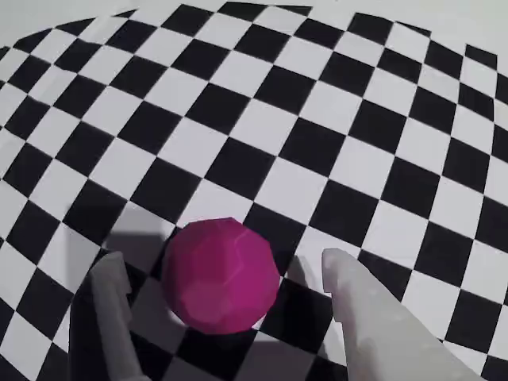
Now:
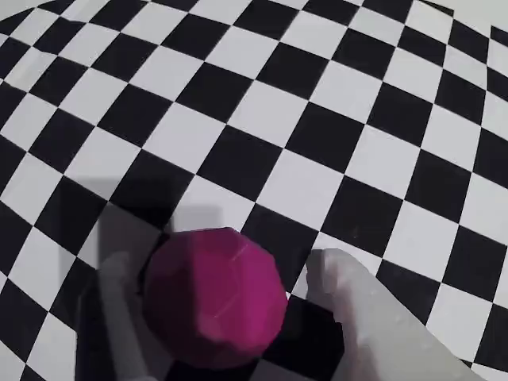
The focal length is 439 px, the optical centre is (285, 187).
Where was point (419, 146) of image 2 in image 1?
[394, 154]
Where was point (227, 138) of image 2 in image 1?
[229, 148]
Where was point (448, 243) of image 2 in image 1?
[419, 236]
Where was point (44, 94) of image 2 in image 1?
[67, 107]
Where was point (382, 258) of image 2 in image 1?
[361, 248]
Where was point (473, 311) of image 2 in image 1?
[442, 295]
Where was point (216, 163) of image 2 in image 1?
[220, 169]
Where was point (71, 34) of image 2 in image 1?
[88, 54]
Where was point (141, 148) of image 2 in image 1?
[156, 156]
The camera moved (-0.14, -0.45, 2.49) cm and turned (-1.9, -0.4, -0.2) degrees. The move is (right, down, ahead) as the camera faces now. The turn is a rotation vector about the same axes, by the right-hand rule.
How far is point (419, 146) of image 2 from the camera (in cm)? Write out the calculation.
Match in image 1: (394, 154)
Lens distortion: too large to triangulate
Depth by eye ≈ 13.8 cm
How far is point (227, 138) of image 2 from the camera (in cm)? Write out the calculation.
Match in image 1: (229, 148)
Lens distortion: small
Corrected for the turn = (229, 148) rotated by (1.9, 0.4, 0.2) degrees = (232, 133)
Shift in x = 232 − 227 = 5 px, too small to triangulate
Depth by eye ≈ 13.5 cm
